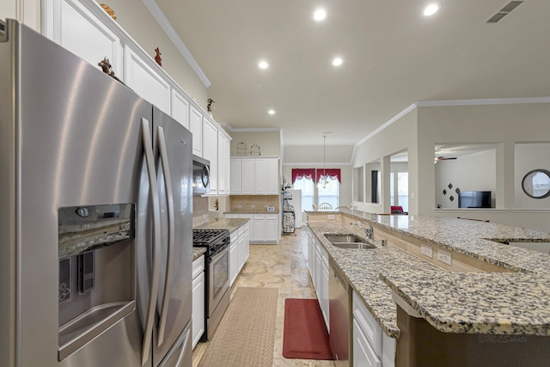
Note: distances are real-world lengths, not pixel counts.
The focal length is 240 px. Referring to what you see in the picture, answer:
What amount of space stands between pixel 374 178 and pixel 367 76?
21.1 ft

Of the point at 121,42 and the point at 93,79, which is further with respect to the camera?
the point at 121,42

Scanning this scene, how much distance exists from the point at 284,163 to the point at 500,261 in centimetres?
906

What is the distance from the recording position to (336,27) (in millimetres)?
2566

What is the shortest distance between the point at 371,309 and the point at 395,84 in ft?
13.3

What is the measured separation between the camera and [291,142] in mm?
8836

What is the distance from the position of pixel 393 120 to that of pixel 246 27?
4.67 meters

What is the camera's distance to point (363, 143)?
8375 millimetres

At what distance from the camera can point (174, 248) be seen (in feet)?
3.80

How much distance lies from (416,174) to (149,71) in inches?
193

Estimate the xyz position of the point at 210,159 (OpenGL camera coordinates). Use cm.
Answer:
(-90, 33, -332)

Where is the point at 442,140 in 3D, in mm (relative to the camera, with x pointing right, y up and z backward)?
(3369, 866, -4812)

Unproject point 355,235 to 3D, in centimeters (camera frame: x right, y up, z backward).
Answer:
(94, -61, -280)

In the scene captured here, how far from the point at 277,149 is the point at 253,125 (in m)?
0.95

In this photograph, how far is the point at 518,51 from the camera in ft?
10.0

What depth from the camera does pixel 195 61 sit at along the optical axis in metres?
3.28

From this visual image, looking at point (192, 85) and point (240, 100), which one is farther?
point (240, 100)

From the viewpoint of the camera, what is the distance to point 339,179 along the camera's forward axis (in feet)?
32.9

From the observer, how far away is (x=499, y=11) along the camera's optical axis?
2.35 m

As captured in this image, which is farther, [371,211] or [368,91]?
[371,211]

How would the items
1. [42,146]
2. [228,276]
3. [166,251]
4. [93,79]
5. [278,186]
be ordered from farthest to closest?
[278,186] > [228,276] > [166,251] > [93,79] > [42,146]

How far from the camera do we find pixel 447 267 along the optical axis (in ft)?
4.72

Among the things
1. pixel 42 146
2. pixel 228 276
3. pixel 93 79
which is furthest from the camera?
pixel 228 276
